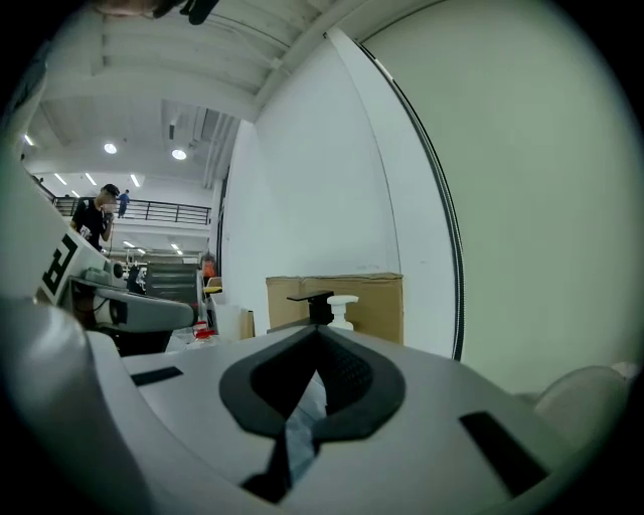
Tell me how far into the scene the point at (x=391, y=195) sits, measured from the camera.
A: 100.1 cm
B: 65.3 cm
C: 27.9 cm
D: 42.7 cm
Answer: C: 27.9 cm
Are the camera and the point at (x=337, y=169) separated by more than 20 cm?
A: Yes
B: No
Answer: A: Yes
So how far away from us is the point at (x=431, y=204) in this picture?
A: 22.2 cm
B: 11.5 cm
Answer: A: 22.2 cm
